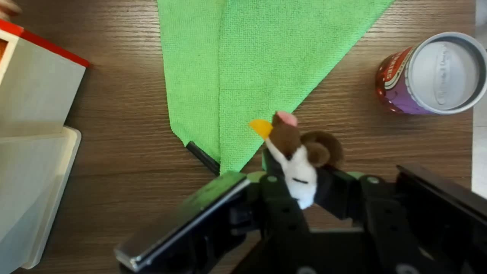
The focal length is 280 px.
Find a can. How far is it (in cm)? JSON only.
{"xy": [433, 74], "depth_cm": 24.0}
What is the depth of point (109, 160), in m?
0.290
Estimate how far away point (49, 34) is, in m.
0.281
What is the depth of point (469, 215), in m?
0.096
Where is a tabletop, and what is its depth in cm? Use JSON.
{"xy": [126, 114], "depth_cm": 28.6}
